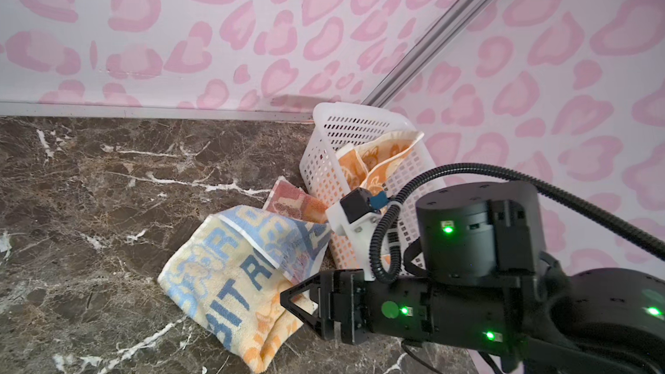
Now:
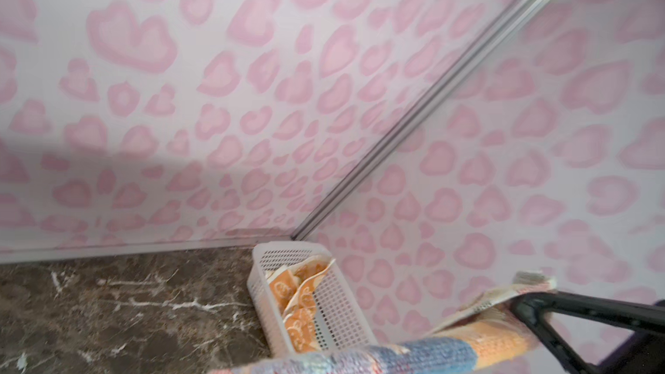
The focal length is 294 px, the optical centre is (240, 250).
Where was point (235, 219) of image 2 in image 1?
[285, 76]
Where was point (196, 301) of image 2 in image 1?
[235, 184]
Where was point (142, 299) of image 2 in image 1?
[164, 175]
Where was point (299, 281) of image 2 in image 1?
[367, 167]
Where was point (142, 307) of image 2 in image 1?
[166, 185]
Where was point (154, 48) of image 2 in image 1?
out of view
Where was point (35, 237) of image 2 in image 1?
[6, 77]
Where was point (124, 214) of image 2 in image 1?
[130, 46]
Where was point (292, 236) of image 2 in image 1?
hidden
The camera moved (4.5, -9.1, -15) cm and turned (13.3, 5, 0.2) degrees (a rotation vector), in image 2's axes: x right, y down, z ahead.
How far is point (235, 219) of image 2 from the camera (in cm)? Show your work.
Match in image 1: (285, 76)
Lens distortion: small, but non-square pixels can throw off triangulation
Depth ≈ 74.0 cm
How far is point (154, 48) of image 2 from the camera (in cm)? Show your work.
Match in image 1: out of view, so can't triangulate
Depth ≈ 35.7 cm
